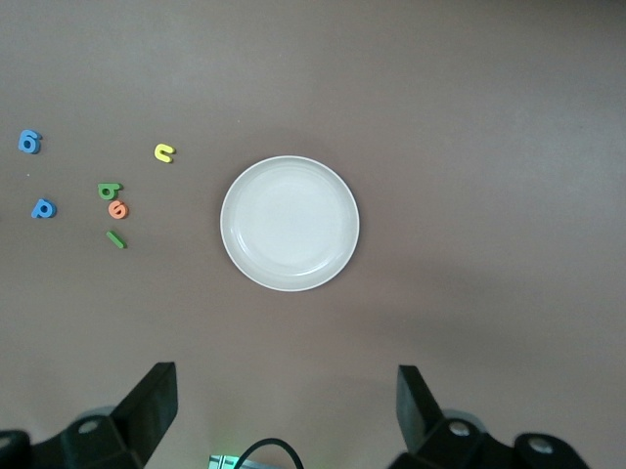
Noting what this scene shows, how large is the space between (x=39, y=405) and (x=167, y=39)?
64.6 centimetres

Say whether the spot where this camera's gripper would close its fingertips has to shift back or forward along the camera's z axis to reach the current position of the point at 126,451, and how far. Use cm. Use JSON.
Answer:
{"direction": "back", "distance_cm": 7.1}

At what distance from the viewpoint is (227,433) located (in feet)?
2.147

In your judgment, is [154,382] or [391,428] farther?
[391,428]

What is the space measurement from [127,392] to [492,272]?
0.632 meters

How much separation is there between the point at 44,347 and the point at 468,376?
704mm

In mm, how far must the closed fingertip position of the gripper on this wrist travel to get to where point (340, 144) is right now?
423

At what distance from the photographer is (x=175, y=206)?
22.28 inches

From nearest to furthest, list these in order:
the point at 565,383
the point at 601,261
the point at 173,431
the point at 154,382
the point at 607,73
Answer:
the point at 154,382 < the point at 607,73 < the point at 601,261 < the point at 565,383 < the point at 173,431

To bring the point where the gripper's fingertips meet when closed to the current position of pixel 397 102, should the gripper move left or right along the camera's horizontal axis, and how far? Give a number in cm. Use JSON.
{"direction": "right", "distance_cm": 12.5}

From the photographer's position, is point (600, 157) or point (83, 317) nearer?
point (600, 157)

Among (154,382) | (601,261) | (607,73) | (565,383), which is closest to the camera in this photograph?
(154,382)

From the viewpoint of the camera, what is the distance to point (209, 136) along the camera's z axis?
0.541m

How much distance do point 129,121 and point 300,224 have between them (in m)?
0.287

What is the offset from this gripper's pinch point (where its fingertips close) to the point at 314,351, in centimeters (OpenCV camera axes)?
(0.9, 12.7, 44.9)

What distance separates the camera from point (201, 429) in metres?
0.654

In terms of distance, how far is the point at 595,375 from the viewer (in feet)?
1.991

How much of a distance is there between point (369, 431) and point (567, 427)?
33.1cm

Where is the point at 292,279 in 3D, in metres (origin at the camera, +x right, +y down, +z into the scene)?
(-0.034, 0.066, 0.575)

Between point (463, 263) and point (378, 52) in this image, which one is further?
point (463, 263)

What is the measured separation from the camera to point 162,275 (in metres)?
0.592

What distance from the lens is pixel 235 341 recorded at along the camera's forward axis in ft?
2.015

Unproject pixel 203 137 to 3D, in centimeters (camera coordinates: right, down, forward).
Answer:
(-16.0, -14.2, 54.1)

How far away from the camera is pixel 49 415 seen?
65.7cm

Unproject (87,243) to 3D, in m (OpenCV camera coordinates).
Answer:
(-0.354, 0.012, 0.583)

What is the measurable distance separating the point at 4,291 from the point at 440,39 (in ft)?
2.509

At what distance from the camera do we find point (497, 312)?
1.930 feet
